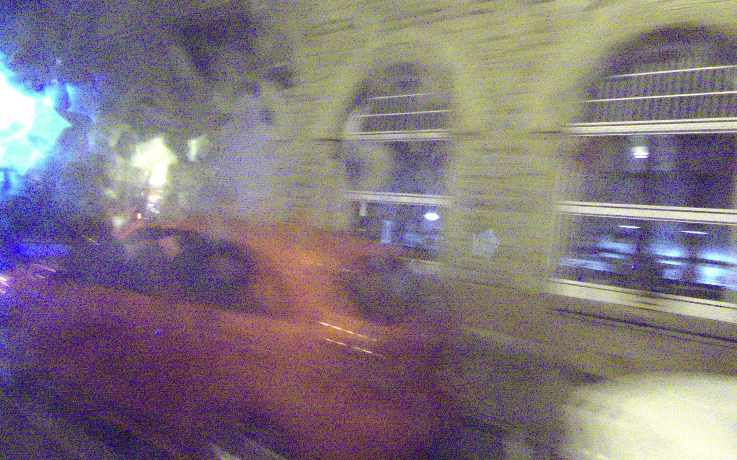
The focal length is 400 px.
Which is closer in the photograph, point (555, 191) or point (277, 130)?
point (555, 191)

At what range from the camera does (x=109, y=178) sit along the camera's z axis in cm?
998

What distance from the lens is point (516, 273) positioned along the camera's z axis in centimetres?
489

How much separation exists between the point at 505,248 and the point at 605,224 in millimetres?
1188

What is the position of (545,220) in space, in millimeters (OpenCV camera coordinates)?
(2138, -106, 4807)

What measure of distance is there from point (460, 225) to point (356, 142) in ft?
7.82

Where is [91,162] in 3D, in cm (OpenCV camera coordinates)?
(-847, -199, 1227)

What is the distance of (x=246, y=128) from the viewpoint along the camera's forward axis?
794cm

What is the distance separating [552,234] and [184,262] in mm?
4087

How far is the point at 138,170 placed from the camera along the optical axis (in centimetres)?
1027

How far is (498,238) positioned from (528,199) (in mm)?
569

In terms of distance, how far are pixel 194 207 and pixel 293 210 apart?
2733 mm

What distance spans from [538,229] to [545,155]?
861 millimetres

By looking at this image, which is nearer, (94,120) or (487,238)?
(487,238)

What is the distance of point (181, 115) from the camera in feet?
27.6

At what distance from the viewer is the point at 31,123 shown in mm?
13220

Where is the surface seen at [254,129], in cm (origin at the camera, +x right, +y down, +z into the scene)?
(-221, -187, 780)

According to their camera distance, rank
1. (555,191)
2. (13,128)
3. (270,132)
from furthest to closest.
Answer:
(13,128)
(270,132)
(555,191)

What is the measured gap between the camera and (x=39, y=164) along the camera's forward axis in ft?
45.1

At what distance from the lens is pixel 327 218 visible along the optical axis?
6.51 meters

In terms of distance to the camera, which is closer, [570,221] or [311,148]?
[570,221]

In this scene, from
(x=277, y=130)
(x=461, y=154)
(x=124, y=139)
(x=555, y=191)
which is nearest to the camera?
(x=555, y=191)

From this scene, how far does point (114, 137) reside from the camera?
32.8 ft
